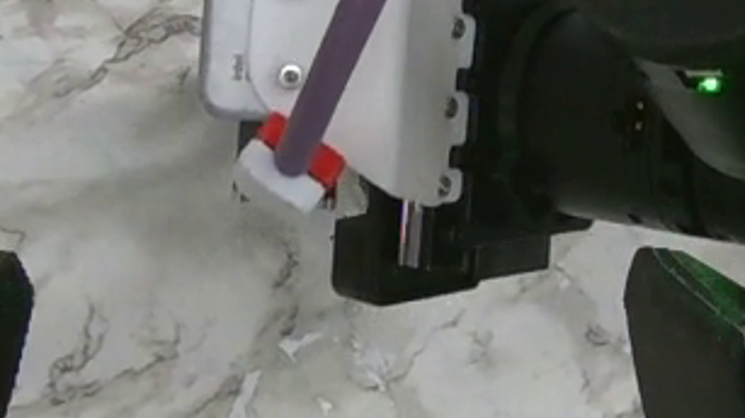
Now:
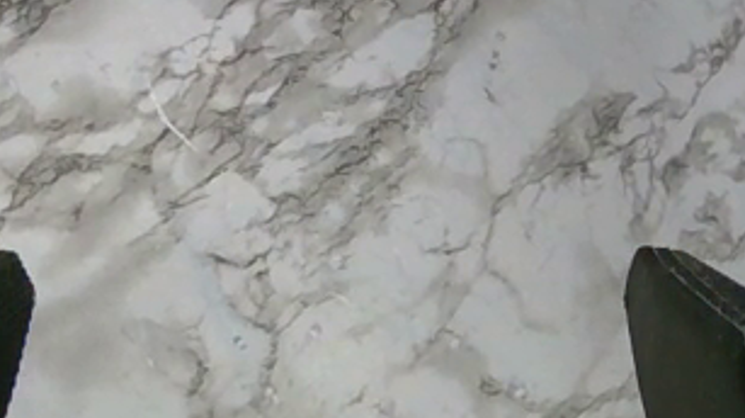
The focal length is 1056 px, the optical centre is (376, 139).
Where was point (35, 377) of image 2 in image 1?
[117, 238]
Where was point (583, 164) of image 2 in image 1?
hidden
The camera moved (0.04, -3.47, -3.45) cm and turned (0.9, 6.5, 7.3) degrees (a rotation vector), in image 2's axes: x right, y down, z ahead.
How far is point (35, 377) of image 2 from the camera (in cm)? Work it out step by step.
In image 1: (117, 238)
Lens distortion: small
With the camera's turn undone = (117, 238) rotated by (-0.9, -6.5, -7.3) degrees = (2, 300)
Disparity in y = 300 - 377 = -77 px
Pixels from centre = 300 - 139 = 161 px
Depth = (focal length * move down - pixels from centre * move ahead) / disparity = (1056 * (-3.47) - 161 * (-3.45)) / (-77) = (-3664.32 - (-555.45)) / (-77) = -3108.87 / (-77) = 40.4 cm
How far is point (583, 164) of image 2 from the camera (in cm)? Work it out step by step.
In image 1: hidden, so can't triangulate
Depth: about 58.3 cm
